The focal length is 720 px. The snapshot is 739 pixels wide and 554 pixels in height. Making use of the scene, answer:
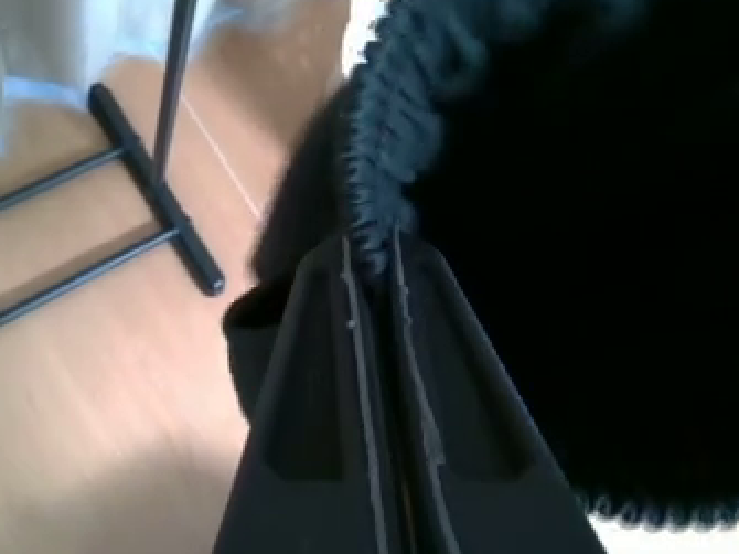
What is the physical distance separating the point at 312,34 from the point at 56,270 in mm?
644

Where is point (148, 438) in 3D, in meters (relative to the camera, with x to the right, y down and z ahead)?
(-0.325, 0.236, 1.022)

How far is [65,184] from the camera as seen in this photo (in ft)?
3.638

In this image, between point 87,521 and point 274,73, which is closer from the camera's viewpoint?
point 87,521

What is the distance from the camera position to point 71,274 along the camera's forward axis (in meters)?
1.059

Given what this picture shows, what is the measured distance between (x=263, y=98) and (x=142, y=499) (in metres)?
0.710

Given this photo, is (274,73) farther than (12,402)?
Yes

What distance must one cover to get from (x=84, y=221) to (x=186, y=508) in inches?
18.49

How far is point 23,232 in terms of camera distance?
1062mm

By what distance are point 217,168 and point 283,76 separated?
0.230 m

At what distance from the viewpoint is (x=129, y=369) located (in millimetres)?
1045

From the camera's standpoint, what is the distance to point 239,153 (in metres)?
1.222

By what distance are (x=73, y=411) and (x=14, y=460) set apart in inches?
4.01

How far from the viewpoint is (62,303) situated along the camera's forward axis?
1.046 meters

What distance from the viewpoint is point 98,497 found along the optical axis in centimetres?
97.3

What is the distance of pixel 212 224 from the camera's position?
3.815 ft

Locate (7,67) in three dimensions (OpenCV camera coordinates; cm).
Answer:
(-55.6, -32.3, 106.2)

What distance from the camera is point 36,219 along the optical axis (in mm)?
1075

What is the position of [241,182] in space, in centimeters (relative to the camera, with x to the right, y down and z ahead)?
(-21.9, -16.1, 120.5)

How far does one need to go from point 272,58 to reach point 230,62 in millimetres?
78

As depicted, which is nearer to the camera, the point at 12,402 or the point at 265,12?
the point at 12,402
